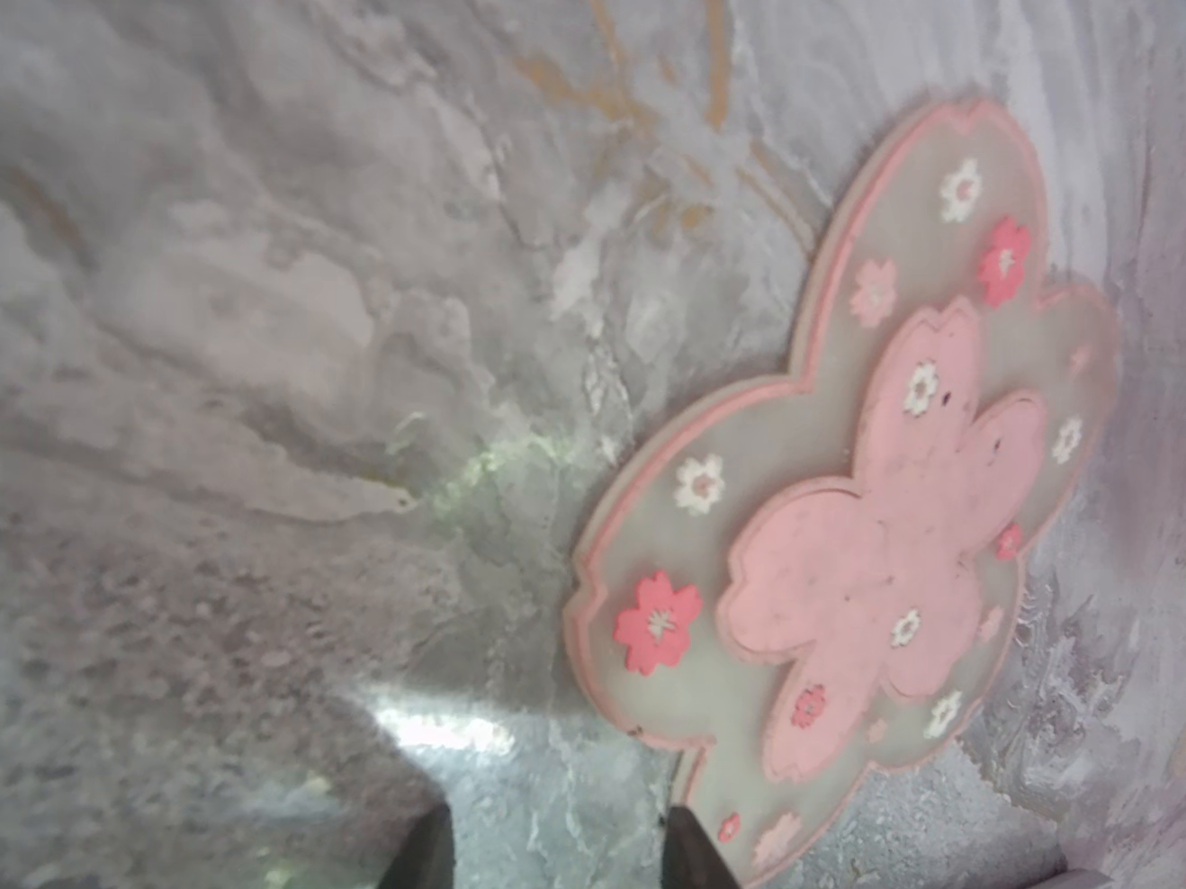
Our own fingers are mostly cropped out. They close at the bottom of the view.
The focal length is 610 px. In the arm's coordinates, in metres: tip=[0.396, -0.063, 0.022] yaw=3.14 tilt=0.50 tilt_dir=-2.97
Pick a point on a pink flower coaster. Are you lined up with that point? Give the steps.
Pink flower coaster: at (839, 506)
Going straight down, the gripper lands at: (524, 792)
Error right in the picture ≈ 0.068 m
Error up in the picture ≈ 0.036 m
Picture right, in the arm's axes = (cos(yaw), sin(yaw)) = (cos(3.14), sin(3.14)) = (-1.000, 0.002)
Picture up, in the arm's axes = (-sin(yaw), cos(yaw)) = (-0.002, -1.000)
Move = error right × picture right + error up × picture up = 0.068 × (-1.000, 0.002) + 0.036 × (-0.002, -1.000) = (-0.068, -0.036) m
Target = tip + move = (0.396, -0.063) + (-0.068, -0.036) = (0.328, -0.099) m
Length of the move = √((-0.068)² + (-0.036)²) = 0.077 m
Lined up (within 0.02 m)? 0.077 ≥ 0.02, so no
